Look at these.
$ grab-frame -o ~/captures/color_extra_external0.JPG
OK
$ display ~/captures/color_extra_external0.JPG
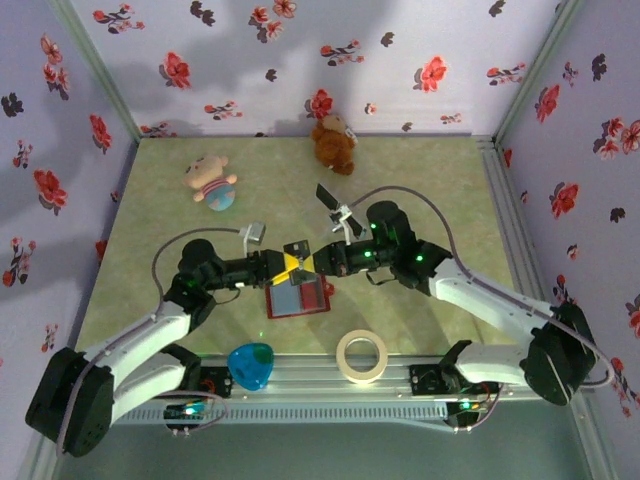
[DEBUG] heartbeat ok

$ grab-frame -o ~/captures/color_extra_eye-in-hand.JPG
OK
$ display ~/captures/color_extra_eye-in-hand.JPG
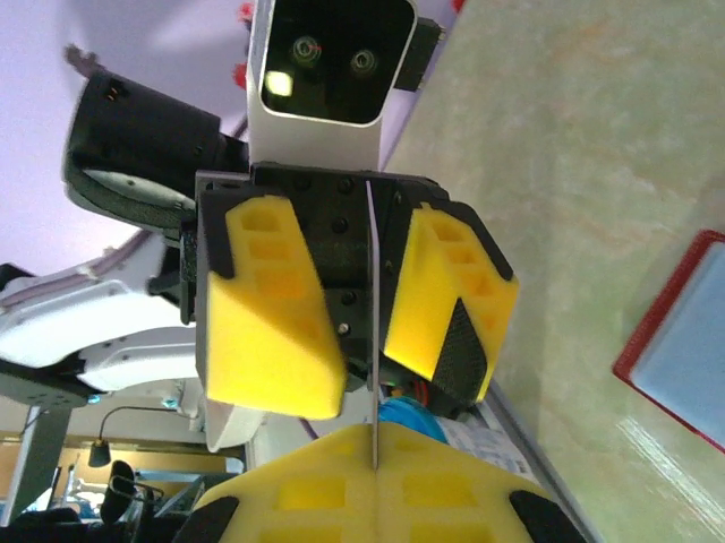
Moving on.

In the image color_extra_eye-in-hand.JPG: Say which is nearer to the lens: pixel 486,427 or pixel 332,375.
Pixel 332,375 is closer.
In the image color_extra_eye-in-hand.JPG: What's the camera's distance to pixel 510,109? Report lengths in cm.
About 44.6 centimetres.
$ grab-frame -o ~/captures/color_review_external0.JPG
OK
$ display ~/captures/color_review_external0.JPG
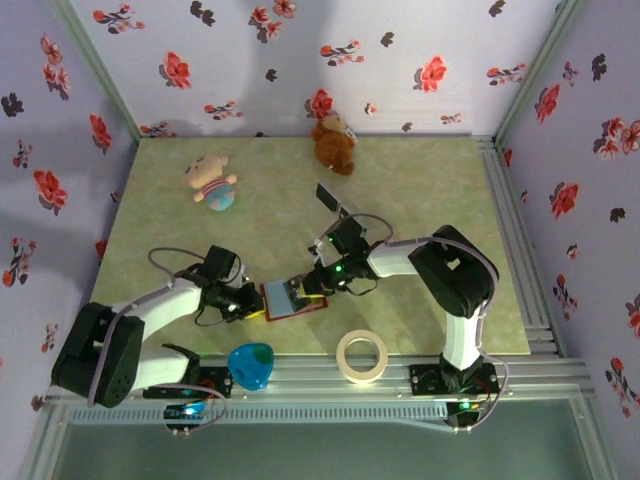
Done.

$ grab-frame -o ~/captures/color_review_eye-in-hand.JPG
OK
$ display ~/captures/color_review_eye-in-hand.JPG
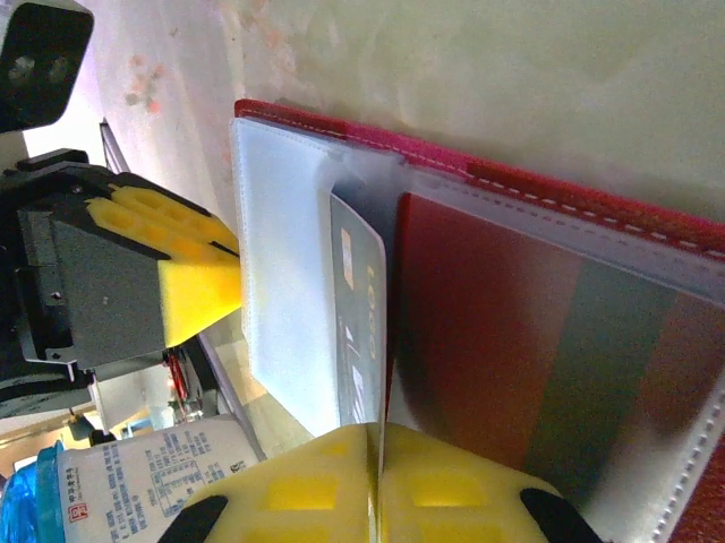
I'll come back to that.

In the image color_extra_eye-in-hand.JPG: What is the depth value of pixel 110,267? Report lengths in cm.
About 30.4 centimetres from the camera.
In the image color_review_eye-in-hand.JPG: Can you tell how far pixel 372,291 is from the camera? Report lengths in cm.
About 9.3 centimetres from the camera.
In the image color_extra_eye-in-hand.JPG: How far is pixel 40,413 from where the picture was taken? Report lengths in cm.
Roughly 76.6 centimetres.
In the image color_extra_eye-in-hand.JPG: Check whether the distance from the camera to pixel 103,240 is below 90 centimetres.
Yes.
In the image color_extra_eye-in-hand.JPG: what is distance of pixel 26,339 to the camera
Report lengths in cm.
Maybe 33.0 centimetres.
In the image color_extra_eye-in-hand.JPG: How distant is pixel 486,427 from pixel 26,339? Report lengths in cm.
Straight line: 37.3 centimetres.
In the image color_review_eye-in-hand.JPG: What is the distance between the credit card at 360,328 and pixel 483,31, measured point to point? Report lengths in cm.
The distance is about 6.3 centimetres.
